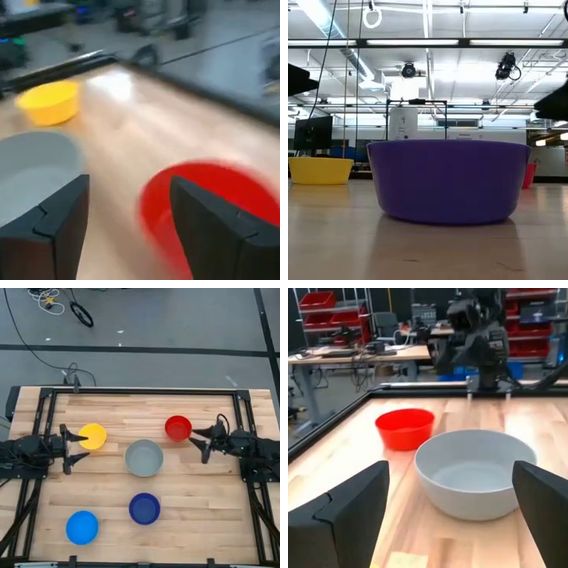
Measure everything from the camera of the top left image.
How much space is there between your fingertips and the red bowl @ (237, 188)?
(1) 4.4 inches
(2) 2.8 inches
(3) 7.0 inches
3

